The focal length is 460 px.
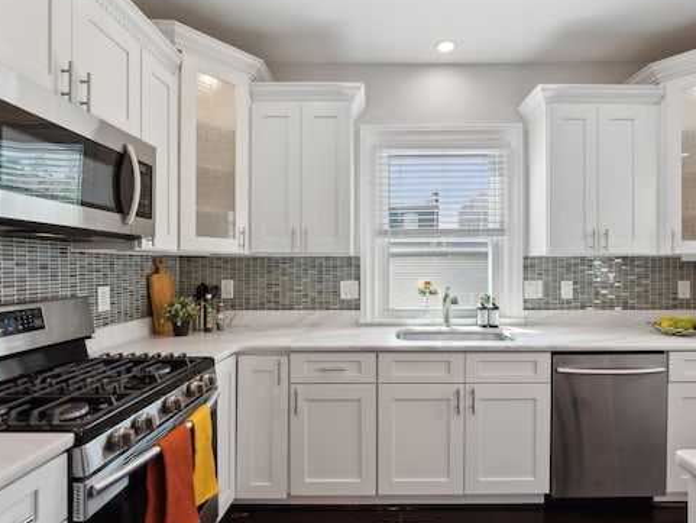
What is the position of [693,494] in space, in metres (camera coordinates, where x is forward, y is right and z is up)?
(0.97, 0.77, -0.52)

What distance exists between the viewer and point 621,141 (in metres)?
2.68

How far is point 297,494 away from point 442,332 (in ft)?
4.02

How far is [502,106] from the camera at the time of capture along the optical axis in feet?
10.1

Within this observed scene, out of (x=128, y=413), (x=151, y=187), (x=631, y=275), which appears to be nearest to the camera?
(x=128, y=413)

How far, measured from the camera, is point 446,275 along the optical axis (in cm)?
316

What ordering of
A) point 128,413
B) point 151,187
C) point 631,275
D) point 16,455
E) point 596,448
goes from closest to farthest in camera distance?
point 16,455 < point 128,413 < point 151,187 < point 596,448 < point 631,275

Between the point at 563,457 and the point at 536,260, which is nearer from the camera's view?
the point at 563,457

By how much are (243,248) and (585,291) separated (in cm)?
222

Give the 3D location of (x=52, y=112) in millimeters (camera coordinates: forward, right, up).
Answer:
(1378, -826, 420)

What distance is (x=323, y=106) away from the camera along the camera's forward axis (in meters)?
2.77

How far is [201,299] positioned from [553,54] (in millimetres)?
2731

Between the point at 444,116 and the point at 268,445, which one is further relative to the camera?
the point at 444,116

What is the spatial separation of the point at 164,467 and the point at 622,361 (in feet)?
7.14

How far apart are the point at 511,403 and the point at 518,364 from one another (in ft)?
0.69

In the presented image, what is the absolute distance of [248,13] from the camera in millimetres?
2567

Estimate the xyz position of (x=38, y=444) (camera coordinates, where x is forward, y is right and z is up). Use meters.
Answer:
(1.15, -0.72, -0.43)

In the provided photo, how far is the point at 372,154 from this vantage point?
3.16 m

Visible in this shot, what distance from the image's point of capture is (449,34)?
2.69 meters

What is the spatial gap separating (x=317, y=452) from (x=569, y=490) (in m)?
1.33

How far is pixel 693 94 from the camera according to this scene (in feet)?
8.25

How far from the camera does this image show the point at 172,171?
242 centimetres

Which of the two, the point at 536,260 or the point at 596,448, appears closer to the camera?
the point at 596,448
